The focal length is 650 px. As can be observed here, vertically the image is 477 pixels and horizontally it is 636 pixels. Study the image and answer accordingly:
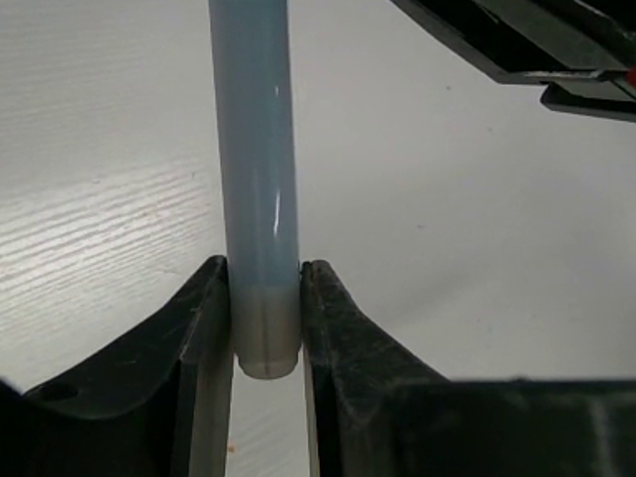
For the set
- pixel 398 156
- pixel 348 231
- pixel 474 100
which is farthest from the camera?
pixel 474 100

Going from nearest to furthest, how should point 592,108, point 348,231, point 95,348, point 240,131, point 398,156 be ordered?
point 240,131, point 592,108, point 95,348, point 348,231, point 398,156

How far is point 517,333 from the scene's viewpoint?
1.349ft

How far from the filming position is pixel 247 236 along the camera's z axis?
0.393ft

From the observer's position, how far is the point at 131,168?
12.66 inches

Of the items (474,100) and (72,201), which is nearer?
(72,201)

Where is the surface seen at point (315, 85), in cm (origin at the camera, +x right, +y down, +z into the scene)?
(-0.2, -9.8, 41.0)

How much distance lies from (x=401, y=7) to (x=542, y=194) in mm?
368

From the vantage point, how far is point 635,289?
19.43 inches

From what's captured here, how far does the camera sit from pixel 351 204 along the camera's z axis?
0.385 meters

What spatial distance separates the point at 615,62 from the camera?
0.096m

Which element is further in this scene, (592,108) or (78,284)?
(78,284)

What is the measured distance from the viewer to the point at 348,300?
11.4 cm

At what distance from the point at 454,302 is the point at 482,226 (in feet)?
0.221

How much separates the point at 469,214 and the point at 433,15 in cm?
30.7

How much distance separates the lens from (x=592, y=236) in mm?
493

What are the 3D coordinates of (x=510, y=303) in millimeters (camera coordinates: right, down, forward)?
(123, 41, 420)

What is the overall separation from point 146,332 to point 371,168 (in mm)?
318

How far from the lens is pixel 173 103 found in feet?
1.148

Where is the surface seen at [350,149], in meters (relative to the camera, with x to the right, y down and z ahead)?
(0.020, -0.055, 0.402)

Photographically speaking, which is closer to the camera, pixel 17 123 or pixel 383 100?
pixel 17 123

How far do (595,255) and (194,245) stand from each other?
0.312 m

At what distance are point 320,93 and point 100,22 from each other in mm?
140
